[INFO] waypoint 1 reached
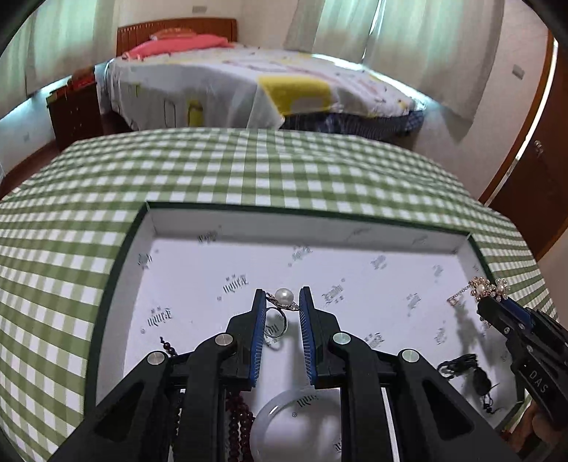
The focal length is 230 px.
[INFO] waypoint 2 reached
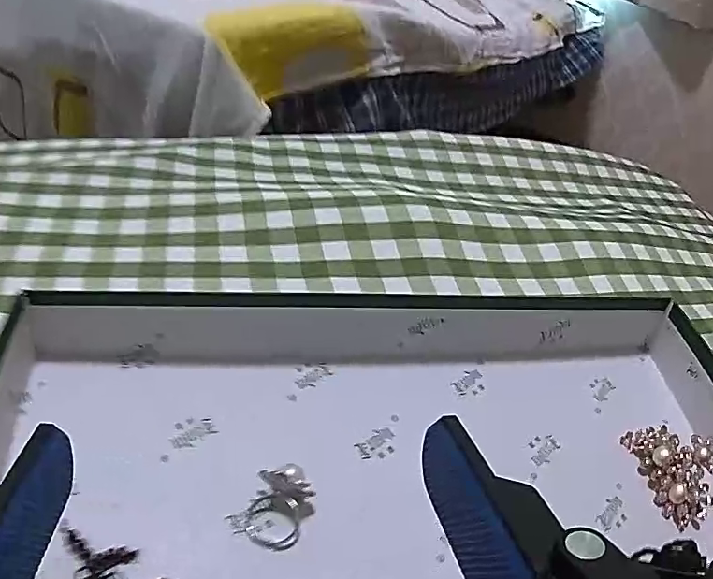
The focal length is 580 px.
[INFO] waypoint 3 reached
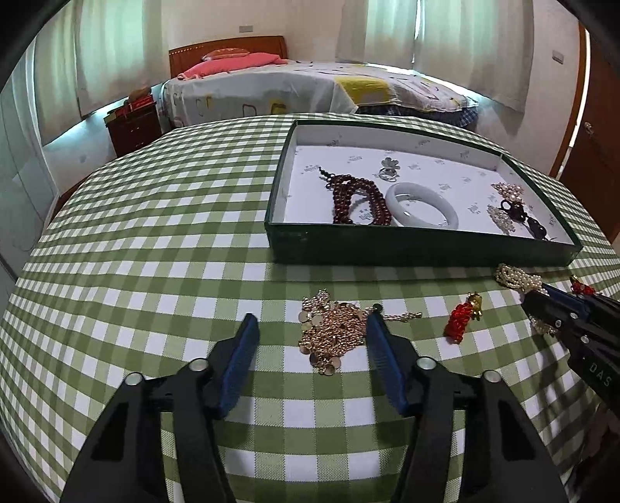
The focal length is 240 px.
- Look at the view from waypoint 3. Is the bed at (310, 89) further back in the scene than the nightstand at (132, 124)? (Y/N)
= N
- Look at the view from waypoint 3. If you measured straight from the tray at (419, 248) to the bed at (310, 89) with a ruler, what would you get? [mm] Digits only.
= 585
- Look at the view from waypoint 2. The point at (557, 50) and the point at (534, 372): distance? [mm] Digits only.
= 1206
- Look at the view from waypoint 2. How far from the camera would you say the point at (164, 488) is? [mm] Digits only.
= 191
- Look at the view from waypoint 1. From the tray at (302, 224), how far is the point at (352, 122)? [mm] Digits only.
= 621
